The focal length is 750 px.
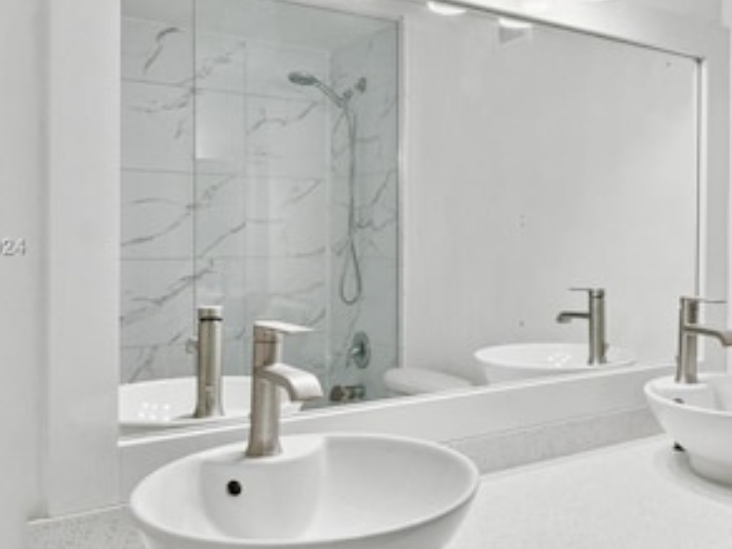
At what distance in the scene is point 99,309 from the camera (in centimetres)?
124

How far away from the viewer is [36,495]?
1237 mm

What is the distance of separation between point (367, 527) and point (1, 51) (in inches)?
34.7

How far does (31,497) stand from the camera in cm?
123

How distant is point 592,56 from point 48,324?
128 centimetres

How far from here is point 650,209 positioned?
72.9 inches

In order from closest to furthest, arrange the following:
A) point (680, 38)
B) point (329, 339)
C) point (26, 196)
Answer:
1. point (26, 196)
2. point (329, 339)
3. point (680, 38)

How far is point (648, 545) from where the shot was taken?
1169 millimetres

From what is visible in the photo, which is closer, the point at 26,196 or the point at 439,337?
the point at 26,196

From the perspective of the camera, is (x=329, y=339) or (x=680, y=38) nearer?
(x=329, y=339)

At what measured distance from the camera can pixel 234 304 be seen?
138cm

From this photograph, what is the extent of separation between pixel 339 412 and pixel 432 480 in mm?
336

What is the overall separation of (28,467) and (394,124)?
849mm

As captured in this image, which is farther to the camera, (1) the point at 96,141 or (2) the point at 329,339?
(2) the point at 329,339

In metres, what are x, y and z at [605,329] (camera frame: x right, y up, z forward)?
(0.59, -0.14, 1.78)

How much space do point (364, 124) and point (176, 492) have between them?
0.75m

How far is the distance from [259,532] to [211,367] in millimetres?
323

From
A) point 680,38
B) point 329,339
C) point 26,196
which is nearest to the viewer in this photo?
point 26,196

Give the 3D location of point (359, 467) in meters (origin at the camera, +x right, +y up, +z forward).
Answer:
(0.00, -0.30, 1.20)

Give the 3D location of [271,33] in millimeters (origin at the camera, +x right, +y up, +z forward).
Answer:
(-158, 432, 1384)

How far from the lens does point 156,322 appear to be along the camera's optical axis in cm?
131

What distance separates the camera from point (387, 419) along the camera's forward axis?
1.46 m

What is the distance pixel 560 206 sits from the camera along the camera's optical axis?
175 centimetres
